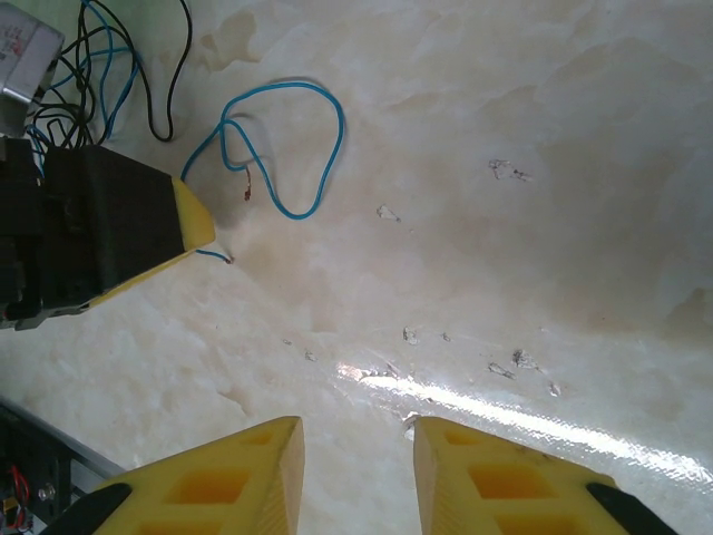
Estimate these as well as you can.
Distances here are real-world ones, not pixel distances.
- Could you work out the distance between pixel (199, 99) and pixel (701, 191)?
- 23.2 cm
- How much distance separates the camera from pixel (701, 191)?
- 13.6 cm
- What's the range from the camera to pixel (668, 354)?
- 14.3 cm
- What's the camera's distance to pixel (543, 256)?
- 16.0 cm
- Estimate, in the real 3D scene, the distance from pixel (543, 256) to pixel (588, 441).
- 6.9 cm
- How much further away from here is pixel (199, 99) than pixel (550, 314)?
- 8.1 cm
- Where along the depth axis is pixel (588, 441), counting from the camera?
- 15.8 cm
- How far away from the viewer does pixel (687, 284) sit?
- 13.9 cm
